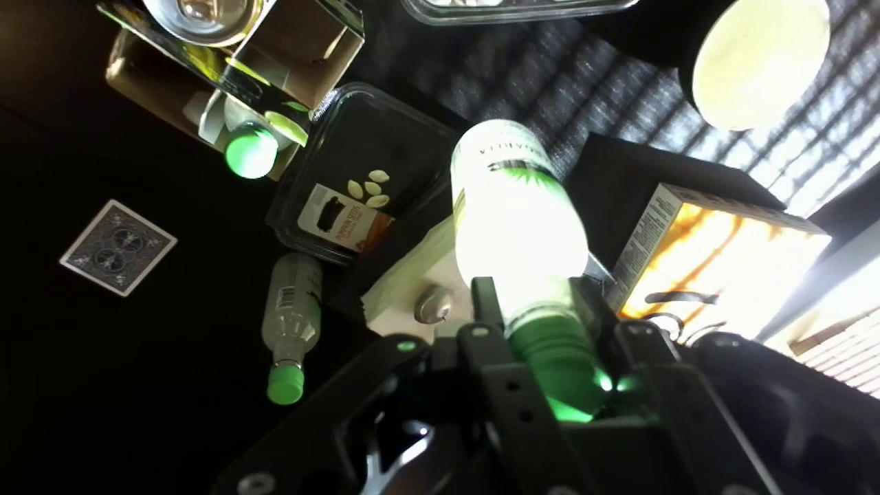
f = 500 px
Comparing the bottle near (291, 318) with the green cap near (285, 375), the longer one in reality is the bottle.
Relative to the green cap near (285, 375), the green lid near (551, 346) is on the right in the image.
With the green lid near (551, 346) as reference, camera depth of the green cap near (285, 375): farther.
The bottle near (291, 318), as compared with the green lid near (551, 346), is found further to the left in the image.
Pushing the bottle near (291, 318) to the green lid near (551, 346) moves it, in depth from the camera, closer
